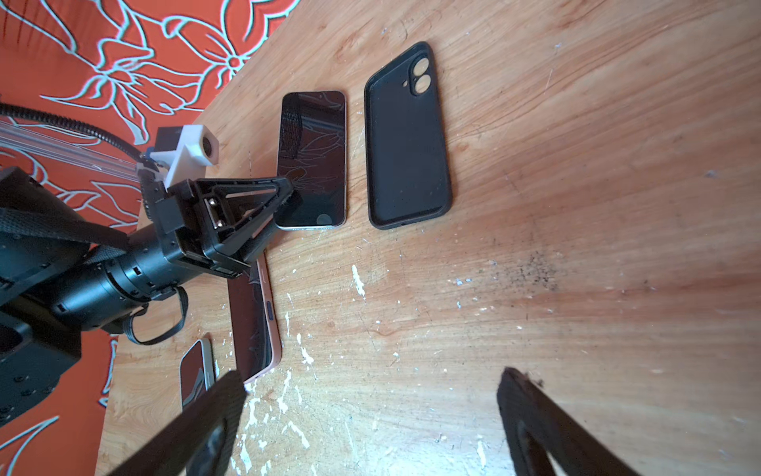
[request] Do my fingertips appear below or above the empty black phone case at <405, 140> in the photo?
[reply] below
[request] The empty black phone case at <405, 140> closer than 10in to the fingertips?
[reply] yep
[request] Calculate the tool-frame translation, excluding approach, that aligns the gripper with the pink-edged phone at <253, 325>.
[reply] left 5.2in, down 5.5in
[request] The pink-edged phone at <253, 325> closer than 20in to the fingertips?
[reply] yep
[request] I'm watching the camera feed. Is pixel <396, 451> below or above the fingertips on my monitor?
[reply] below
